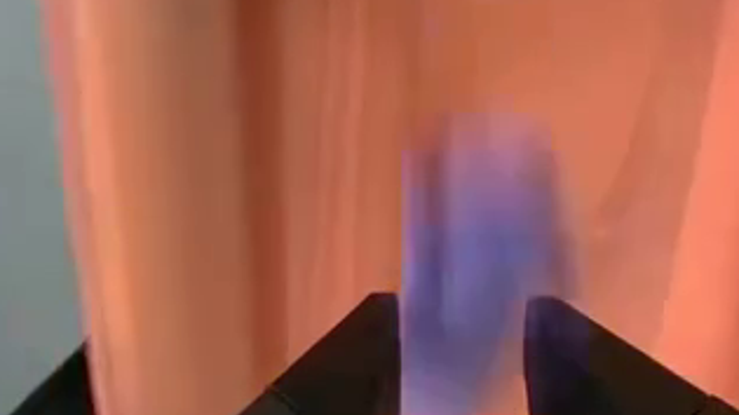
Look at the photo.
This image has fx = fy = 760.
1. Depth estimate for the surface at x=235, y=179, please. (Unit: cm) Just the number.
17.0
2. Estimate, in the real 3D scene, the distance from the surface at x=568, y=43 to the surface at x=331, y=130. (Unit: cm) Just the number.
5.6
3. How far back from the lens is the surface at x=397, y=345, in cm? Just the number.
9.4
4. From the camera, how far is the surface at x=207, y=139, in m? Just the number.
0.157
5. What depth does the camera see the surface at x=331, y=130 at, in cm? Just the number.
17.5
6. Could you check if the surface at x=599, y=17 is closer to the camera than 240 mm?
Yes.
